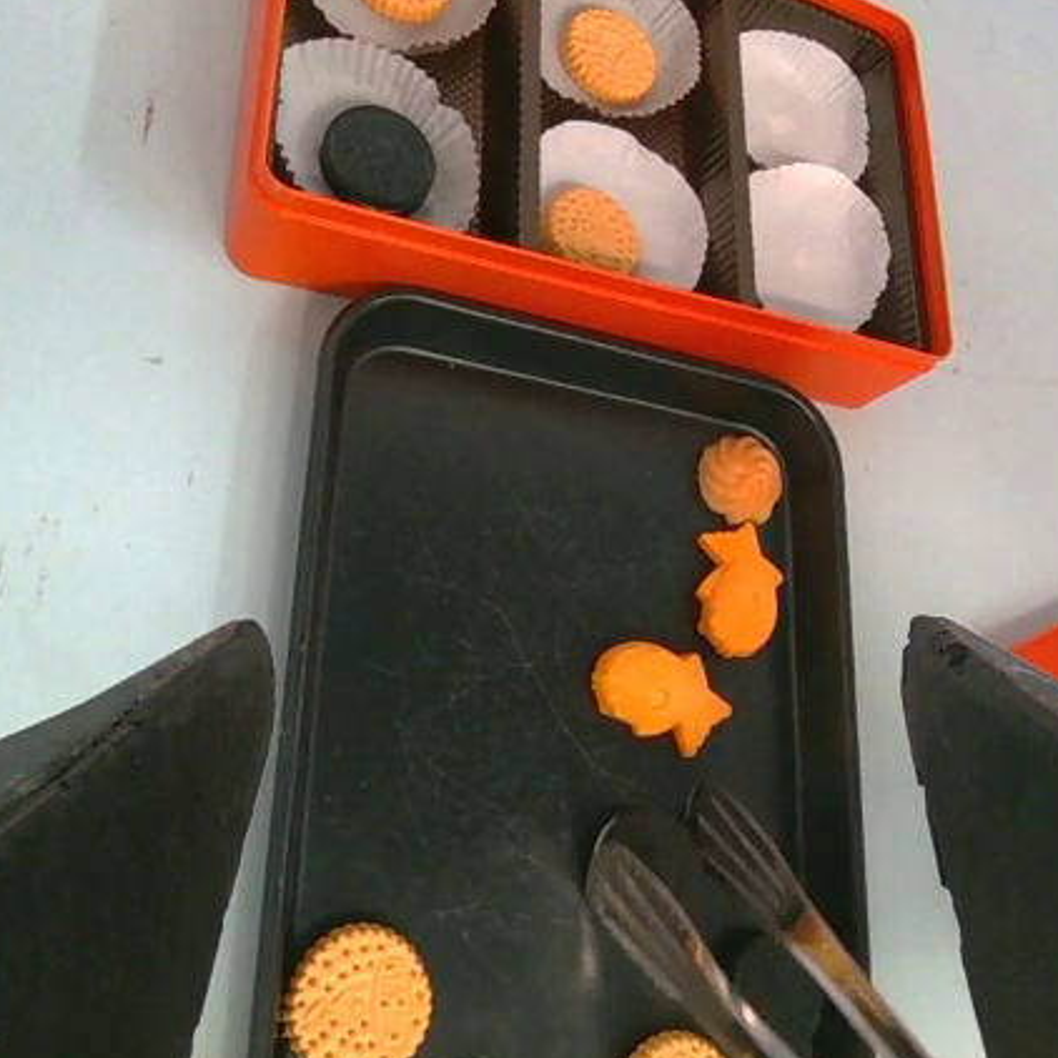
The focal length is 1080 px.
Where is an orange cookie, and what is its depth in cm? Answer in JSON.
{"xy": [359, 986], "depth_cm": 35.0}
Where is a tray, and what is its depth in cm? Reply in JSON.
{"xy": [507, 517], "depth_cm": 43.3}
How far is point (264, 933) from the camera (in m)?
0.334
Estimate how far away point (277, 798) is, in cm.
35.1
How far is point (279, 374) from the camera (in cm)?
40.5
